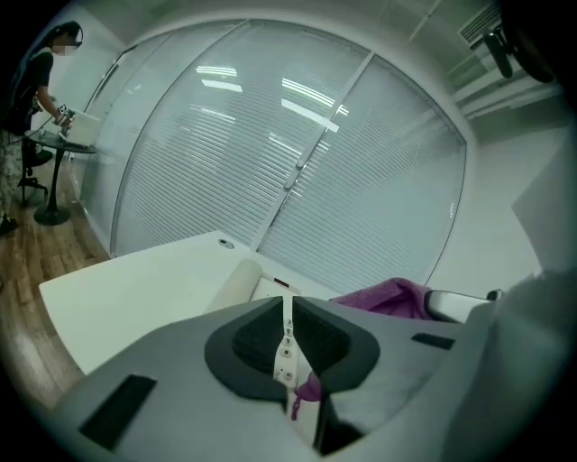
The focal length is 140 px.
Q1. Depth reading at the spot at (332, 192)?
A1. The picture puts the spot at (332, 192) at a depth of 61.2 cm.

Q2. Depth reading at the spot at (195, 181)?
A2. The picture puts the spot at (195, 181) at a depth of 58.8 cm.

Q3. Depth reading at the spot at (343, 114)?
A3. The picture puts the spot at (343, 114) at a depth of 55.9 cm.

